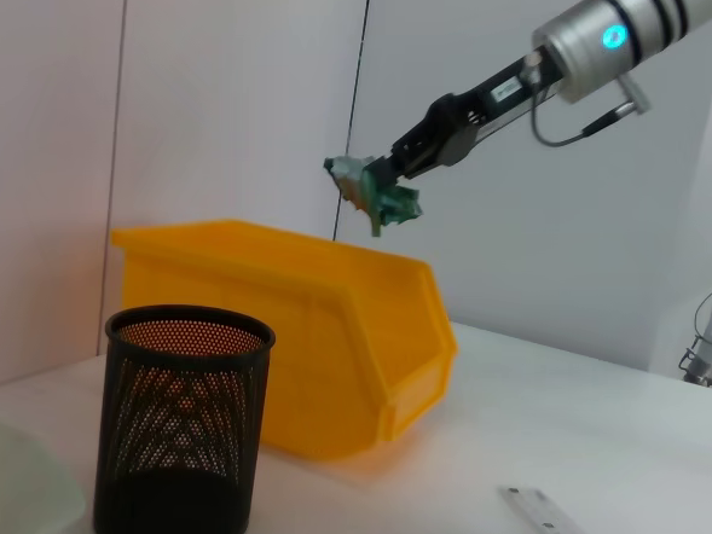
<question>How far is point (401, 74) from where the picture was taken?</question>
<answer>Approximately 88.5 cm.</answer>
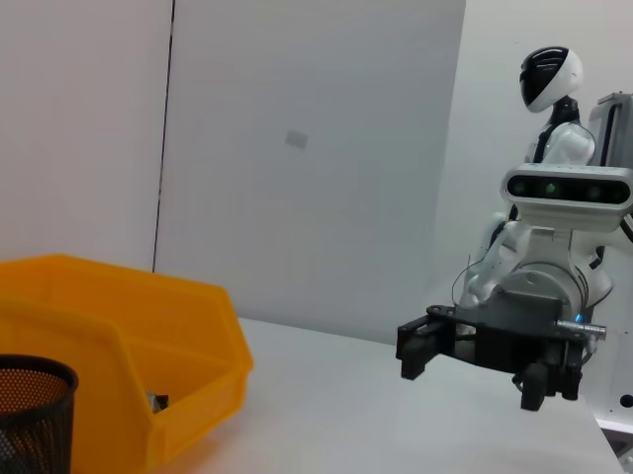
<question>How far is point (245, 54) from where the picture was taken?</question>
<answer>Approximately 83.5 cm.</answer>
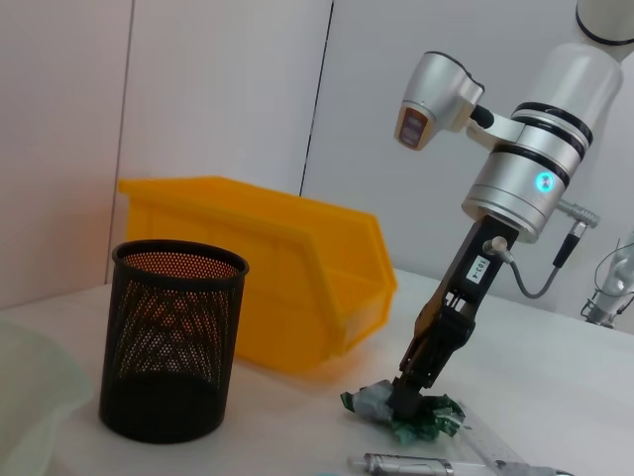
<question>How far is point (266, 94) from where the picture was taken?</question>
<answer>Approximately 78.5 cm.</answer>
